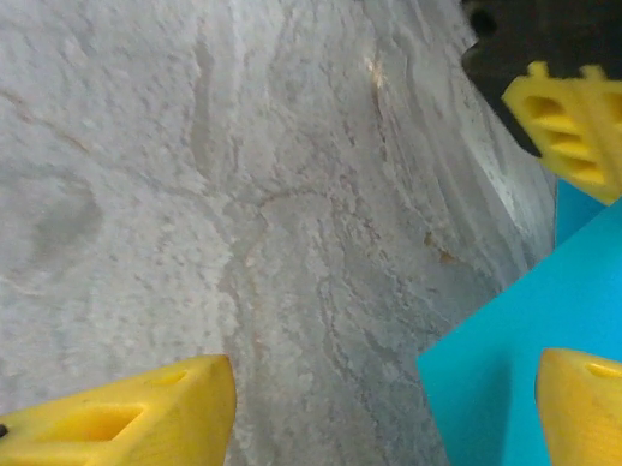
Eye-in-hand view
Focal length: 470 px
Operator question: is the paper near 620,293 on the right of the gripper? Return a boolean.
true
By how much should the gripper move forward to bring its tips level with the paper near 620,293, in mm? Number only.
22
